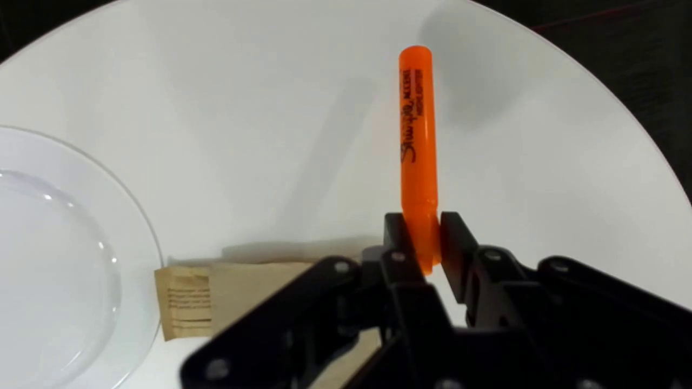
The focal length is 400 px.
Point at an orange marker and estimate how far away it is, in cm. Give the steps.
Location: (417, 103)
Edges: (401, 161), (436, 159)
Size in pixels = √((436 - 401)² + (161 - 159)²) = 35 px
True size ≈ 1.6 cm
Distance = focal length × true size / size in pixels = 400 × 1.6 / 35 = 18.3 cm
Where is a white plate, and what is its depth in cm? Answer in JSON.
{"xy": [80, 257], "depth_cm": 23.9}
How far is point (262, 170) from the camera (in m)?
0.25
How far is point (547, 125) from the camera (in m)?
0.27
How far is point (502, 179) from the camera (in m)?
0.27
